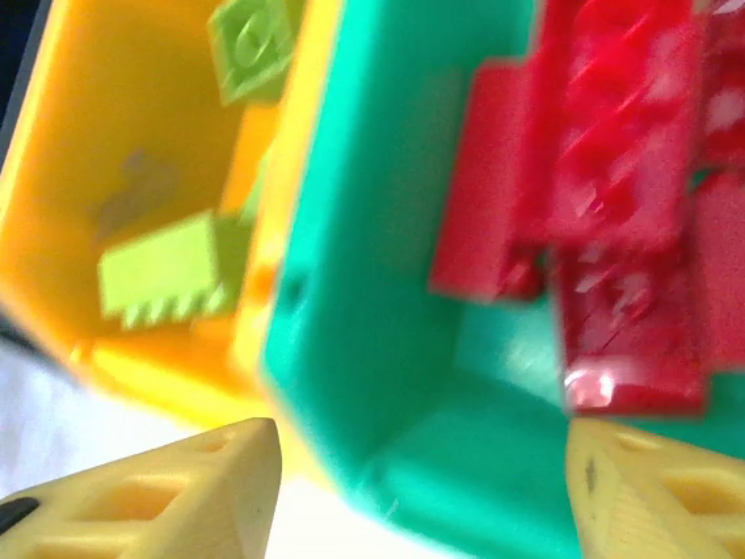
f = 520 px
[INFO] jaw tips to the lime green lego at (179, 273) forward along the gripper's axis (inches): 2.1
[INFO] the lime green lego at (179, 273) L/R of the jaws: left
